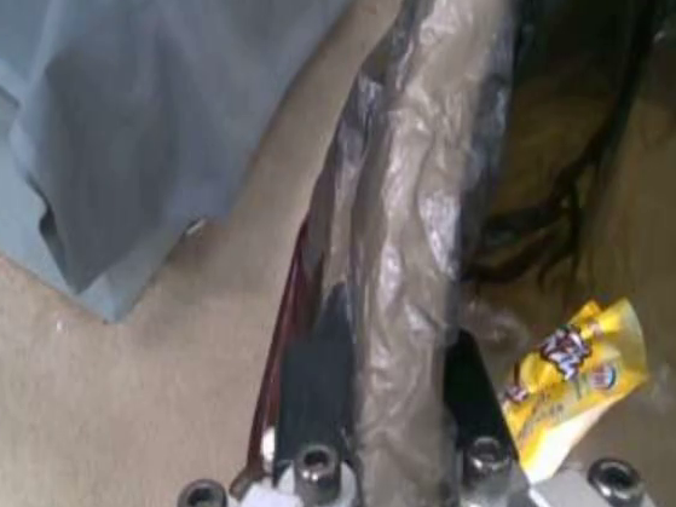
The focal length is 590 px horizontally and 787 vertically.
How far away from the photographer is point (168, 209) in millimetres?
437

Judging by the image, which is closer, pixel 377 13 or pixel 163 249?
pixel 163 249

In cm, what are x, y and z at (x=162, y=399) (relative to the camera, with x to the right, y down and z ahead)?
(-15.5, 9.7, 51.1)

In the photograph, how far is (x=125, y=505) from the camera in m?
0.460

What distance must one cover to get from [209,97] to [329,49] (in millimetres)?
392

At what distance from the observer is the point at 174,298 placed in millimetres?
565

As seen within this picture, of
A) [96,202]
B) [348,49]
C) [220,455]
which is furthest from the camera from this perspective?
[348,49]

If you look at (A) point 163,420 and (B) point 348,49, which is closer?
(A) point 163,420

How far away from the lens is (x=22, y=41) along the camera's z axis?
0.306m

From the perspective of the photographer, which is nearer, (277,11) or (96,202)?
(96,202)

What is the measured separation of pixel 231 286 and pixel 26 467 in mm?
217

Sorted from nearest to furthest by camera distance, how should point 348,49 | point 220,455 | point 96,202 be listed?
1. point 96,202
2. point 220,455
3. point 348,49

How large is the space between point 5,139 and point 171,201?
12.2 centimetres

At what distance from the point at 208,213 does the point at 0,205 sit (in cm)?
18.0

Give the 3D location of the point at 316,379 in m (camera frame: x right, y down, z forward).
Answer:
(-0.004, 0.019, 0.116)

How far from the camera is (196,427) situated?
1.646ft

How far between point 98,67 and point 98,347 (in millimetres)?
260

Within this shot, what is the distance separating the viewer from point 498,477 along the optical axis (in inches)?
3.95

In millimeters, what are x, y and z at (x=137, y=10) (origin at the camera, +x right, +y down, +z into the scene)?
(-117, -106, 344)

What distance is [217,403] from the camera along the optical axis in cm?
51.4

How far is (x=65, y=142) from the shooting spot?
325 millimetres

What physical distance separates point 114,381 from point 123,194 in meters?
0.179

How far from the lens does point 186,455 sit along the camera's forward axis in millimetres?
488
